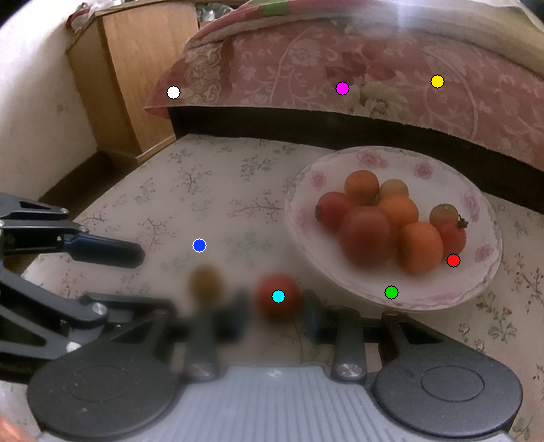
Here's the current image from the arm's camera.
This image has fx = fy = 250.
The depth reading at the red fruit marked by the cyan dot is 134 millimeters.
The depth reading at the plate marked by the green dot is 147 millimeters.
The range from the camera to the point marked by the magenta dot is 241 millimeters.
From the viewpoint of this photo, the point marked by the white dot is 345 millimeters away.
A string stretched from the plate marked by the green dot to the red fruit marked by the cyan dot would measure 74 millimeters.
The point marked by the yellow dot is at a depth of 183 millimeters.
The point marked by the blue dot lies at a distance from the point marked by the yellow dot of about 289 millimeters.
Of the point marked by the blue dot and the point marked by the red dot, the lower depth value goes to the point marked by the red dot.
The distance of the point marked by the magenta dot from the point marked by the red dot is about 210 millimeters.
